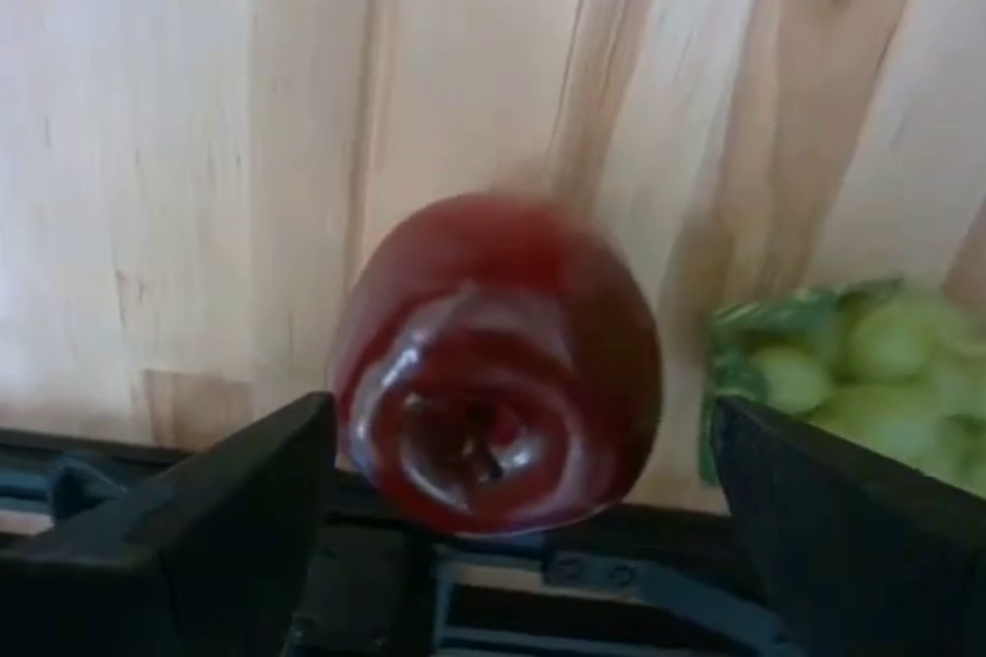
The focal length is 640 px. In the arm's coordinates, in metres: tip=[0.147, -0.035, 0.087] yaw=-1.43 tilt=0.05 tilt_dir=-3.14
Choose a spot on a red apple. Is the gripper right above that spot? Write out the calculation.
Red apple: pixel (496, 353)
Going straight down, the gripper lands at: (515, 322)
Error right in the image: about -0.004 m
Error up in the image: about -0.007 m
Image right, in the arm's axes = (cos(yaw), sin(yaw)) = (cos(-1.43), sin(-1.43)) = (0.140, -0.990)
Image up, in the arm's axes = (-sin(yaw), cos(yaw)) = (0.990, 0.140)
Move = error right * image right + error up * image up = -0.004 * (0.140, -0.990) + (-0.007) * (0.990, 0.140) = (-0.007, 0.003) m
Target = tip + move = (0.147, -0.035) + (-0.007, 0.003) = (0.140, -0.032) m
Length of the move = sqrt((-0.007)^2 + 0.003^2) = 0.008 m
Lined up (within 0.02 m)? 0.008 < 0.02, so yes
